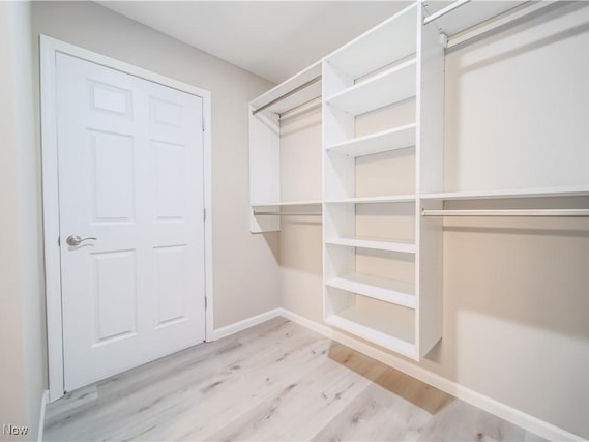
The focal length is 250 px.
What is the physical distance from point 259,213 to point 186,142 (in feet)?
3.00

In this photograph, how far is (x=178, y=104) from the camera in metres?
2.06

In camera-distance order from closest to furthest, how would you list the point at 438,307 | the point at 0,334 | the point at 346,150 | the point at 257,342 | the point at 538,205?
the point at 0,334
the point at 538,205
the point at 438,307
the point at 346,150
the point at 257,342

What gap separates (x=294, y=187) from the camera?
2593 mm

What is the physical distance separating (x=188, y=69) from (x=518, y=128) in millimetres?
2340

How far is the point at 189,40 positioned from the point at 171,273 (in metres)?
1.88

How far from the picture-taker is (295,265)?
2.64 m

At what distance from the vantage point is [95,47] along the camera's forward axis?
170 centimetres

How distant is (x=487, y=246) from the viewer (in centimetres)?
141

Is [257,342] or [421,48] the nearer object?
[421,48]

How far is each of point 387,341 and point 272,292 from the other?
1479 millimetres

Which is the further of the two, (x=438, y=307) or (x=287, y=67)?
(x=287, y=67)

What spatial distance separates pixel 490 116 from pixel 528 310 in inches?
42.3

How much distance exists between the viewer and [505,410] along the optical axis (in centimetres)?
135

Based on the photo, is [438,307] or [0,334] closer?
[0,334]

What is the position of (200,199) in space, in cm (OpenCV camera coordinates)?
(-81, -19, 219)

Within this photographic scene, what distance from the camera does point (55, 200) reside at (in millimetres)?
1574

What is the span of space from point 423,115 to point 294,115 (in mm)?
1489

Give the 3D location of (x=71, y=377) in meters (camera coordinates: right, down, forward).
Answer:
(-1.42, 1.00, 1.65)

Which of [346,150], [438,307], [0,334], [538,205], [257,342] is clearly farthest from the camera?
[257,342]

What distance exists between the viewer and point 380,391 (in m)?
1.60

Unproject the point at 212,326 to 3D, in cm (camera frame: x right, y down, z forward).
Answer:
(-73, 95, 227)

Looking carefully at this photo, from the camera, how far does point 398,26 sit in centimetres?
140
